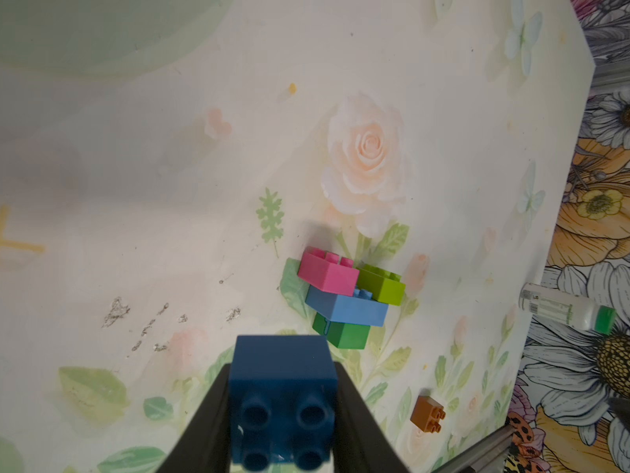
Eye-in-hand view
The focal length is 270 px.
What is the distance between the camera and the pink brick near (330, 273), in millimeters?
186 mm.
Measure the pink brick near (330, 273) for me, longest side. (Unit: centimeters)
4.3 cm.
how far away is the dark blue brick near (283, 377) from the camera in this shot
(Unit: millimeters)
80 mm.
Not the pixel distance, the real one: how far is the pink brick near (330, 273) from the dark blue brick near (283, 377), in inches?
4.4 in.
